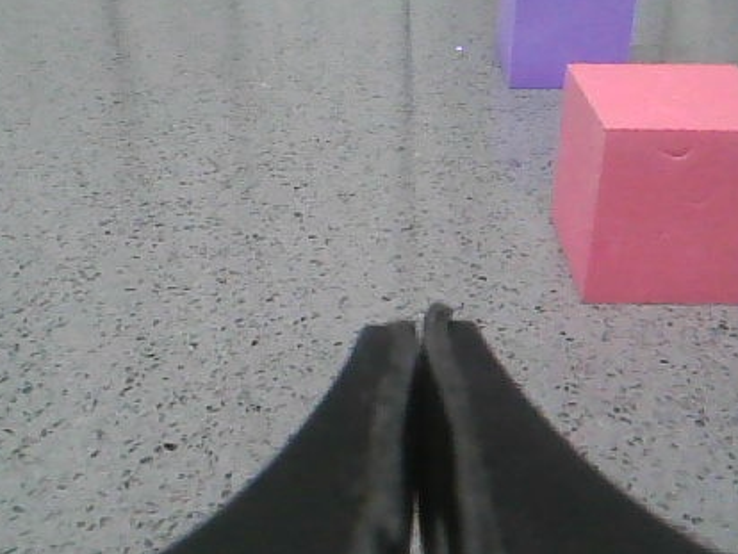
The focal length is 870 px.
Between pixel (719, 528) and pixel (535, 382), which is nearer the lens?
pixel (719, 528)

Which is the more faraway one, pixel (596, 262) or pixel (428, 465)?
pixel (596, 262)

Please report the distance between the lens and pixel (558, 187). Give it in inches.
12.2

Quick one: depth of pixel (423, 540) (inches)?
4.2

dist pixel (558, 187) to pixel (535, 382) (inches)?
3.6

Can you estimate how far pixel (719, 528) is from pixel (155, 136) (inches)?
11.2

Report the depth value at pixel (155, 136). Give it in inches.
15.5

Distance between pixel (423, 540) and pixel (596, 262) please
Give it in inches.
7.0

